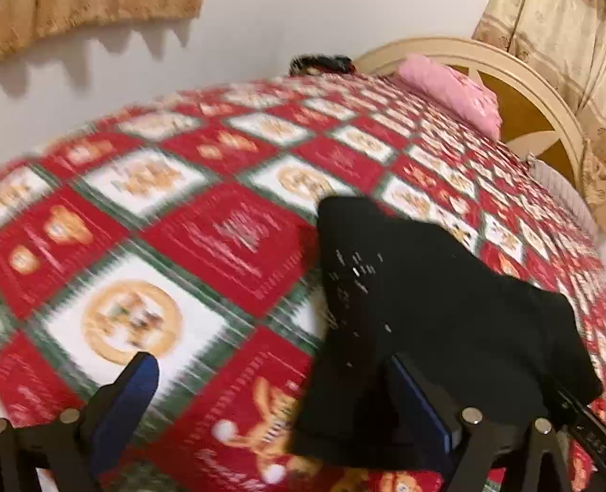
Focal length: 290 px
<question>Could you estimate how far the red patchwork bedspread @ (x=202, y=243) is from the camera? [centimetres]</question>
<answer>19.0 centimetres.</answer>
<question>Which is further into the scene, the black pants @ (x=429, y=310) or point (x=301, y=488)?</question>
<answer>The black pants @ (x=429, y=310).</answer>
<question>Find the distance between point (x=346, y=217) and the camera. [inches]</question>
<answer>8.1 inches.</answer>
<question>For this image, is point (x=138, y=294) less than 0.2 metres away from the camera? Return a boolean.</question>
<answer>True</answer>
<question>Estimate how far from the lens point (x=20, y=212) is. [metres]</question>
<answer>0.155 metres.</answer>
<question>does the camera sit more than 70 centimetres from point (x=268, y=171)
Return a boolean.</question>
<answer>False</answer>
